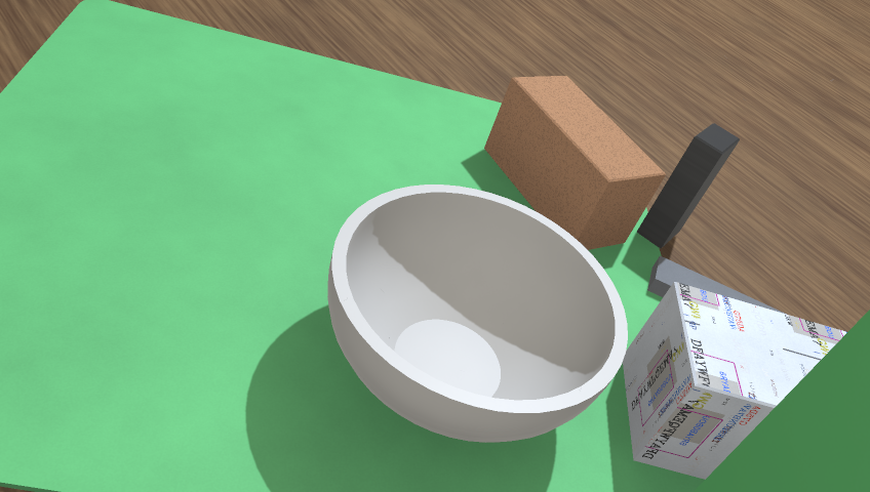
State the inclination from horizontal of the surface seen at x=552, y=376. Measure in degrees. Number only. 47
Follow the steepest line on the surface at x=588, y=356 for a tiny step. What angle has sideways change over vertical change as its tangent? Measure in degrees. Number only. 18
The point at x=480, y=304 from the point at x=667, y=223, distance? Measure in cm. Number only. 13.3
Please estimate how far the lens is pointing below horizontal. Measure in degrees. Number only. 40
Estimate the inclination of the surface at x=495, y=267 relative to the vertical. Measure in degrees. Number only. 36
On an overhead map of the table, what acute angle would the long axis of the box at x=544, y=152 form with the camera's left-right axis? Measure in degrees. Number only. 61
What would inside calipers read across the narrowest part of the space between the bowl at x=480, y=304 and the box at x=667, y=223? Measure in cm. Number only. 10.5
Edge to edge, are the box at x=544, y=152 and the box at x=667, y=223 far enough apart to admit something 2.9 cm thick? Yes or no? No.
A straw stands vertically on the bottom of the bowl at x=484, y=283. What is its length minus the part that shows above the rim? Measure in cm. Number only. 4.6
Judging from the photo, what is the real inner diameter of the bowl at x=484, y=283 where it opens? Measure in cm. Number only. 10.2
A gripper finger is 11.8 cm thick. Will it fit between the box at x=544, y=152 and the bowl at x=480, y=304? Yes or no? No.
